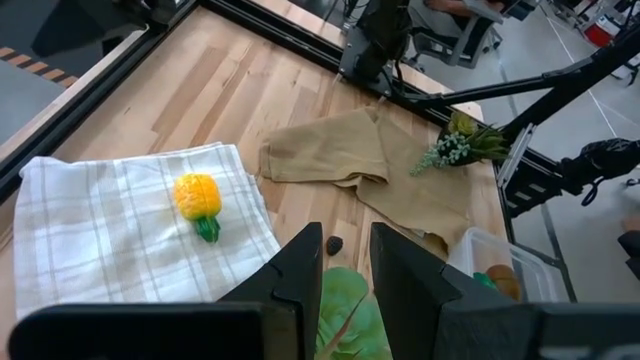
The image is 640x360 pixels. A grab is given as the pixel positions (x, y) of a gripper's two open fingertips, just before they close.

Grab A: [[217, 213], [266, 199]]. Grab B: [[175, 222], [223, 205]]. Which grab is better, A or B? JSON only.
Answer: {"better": "B", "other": "finger_hits_object"}

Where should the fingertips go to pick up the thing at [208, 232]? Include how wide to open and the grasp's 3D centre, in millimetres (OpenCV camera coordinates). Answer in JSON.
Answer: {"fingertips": [[169, 221], [227, 206]], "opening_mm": 67, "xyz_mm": [-141, 35, 374]}

